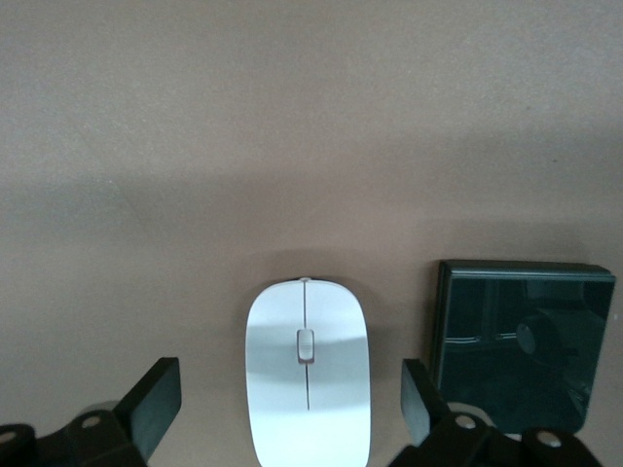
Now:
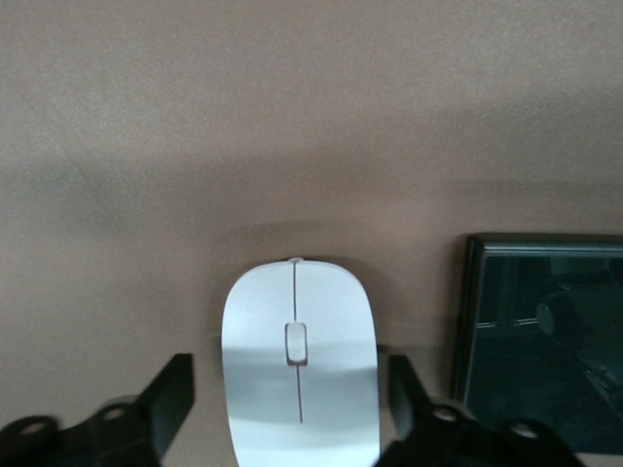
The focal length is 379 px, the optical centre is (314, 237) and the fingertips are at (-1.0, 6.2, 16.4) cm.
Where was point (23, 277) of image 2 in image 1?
[65, 282]
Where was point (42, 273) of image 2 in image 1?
[81, 279]
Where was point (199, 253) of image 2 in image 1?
[225, 273]
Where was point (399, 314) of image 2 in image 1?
[386, 324]
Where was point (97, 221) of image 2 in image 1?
[134, 237]
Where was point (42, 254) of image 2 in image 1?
[83, 262]
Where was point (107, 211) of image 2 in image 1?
[143, 228]
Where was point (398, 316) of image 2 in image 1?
[385, 326]
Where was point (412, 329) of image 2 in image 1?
[395, 337]
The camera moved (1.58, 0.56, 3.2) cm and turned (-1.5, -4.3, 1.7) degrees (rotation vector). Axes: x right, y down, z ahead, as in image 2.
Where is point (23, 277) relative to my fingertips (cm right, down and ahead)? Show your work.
In image 1: (65, 282)
Lens distortion: small
Corrected for the turn = (65, 282) rotated by (1.5, 4.3, -1.7) degrees = (106, 277)
Shift in x = 106 − 23 = 83 px
Pixels from centre = 106 − 314 = -208 px
Depth = (focal length × move right − pixels from centre × move ahead) / shift = (379 × 1.58 − (-208) × 3.2) / 83 = (598.82 − (-665.6)) / 83 = 1264.42 / 83 = 15.2 cm
Right of the camera = (x − centre x) × depth / focal length = (23 − 314) × 15.2 / 379 = -11.7 cm
Down from the camera = (y − centre y) × depth / focal length = (277 − 237) × 15.2 / 379 = 1.6 cm
From the fingertips = (right, down, depth) − fingertips = (-11.7, 1.6, 15.2) − (-1.0, 6.2, 16.4) = (-10.7, -4.6, -1.2) cm
Would closing now pinch that exact spot? no
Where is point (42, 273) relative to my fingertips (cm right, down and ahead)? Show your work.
In image 1: (81, 279)
Lens distortion: small
Corrected for the turn = (81, 279) rotated by (1.5, 4.3, -1.7) degrees = (120, 274)
Shift in x = 120 − 42 = 78 px
Pixels from centre = 120 − 314 = -194 px
Depth = (focal length × move right − pixels from centre × move ahead) / shift = (379 × 1.58 − (-194) × 3.2) / 78 = (598.82 − (-620.8)) / 78 = 1219.62 / 78 = 15.6 cm
Right of the camera ≈ -11.4 cm
Down from the camera ≈ 1.5 cm
From the fingertips = (right, down, depth) − fingertips = (-11.4, 1.5, 15.6) − (-1.0, 6.2, 16.4) = (-10.4, -4.7, -0.8) cm
Would closing now pinch that exact spot? no
